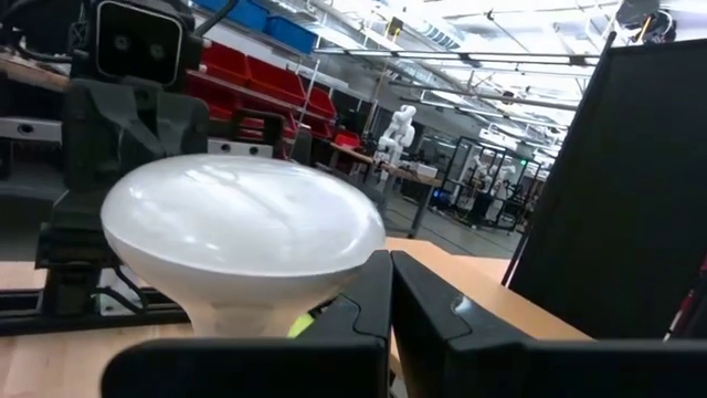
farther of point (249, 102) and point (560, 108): Point (560, 108).
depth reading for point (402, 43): 5.09 m.
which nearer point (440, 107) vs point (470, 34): Point (470, 34).
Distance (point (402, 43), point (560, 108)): 2.35 m.
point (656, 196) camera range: 0.98 m.
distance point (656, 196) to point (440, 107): 4.83 m.
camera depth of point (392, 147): 3.40 m.
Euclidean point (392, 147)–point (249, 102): 1.38 m.
